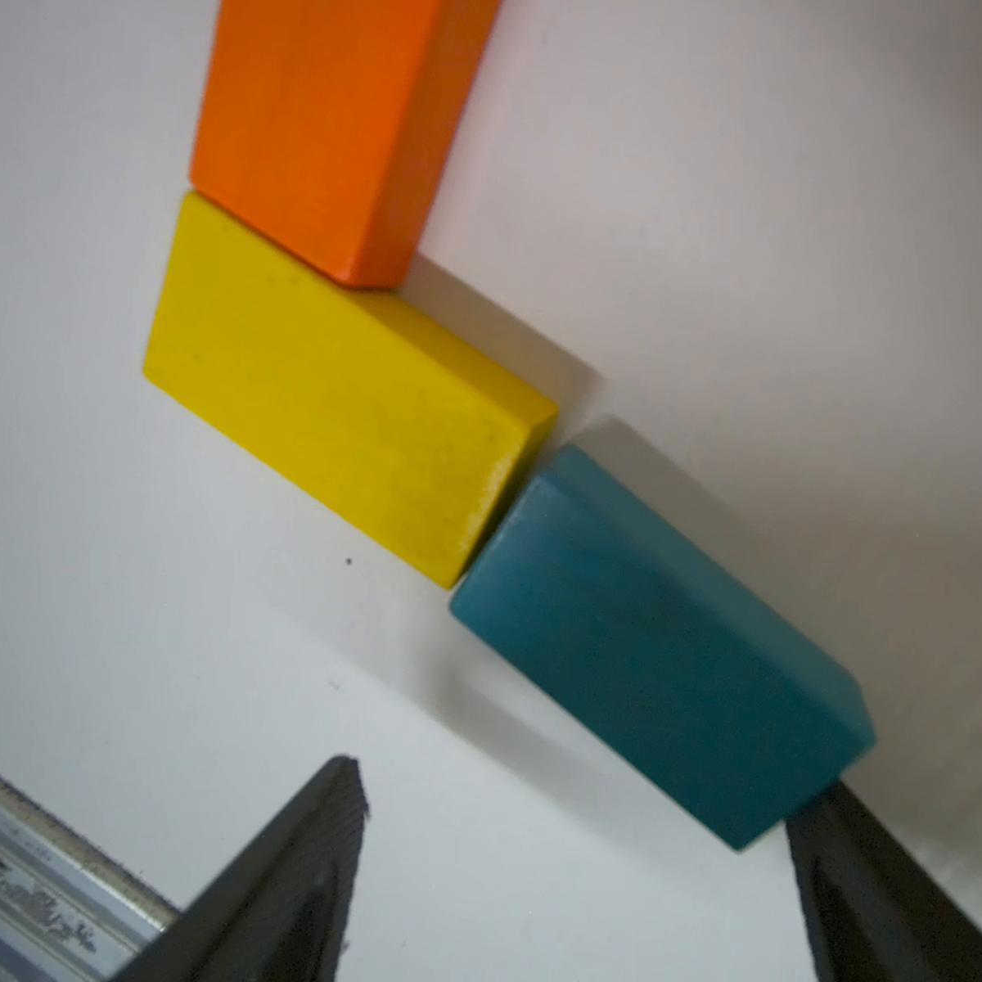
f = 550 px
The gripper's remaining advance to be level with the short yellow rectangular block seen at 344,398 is 1.5 centimeters.
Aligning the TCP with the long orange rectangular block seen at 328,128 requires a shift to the left.
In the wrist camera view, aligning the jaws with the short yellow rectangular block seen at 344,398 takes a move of 3.3 centimeters left and 6.2 centimeters up.
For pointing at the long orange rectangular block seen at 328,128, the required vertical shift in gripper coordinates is up.
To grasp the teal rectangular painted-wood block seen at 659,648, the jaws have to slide right.
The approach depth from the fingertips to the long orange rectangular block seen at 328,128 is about 2.1 centimeters.
